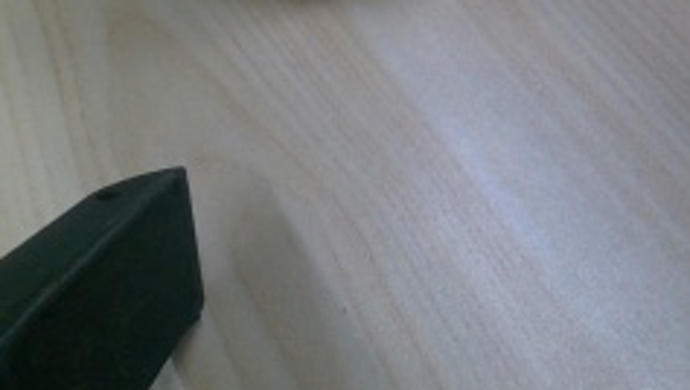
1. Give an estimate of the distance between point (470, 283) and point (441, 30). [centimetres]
5.7 cm
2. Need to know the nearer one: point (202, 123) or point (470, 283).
point (470, 283)
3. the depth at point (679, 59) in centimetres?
12.6 cm
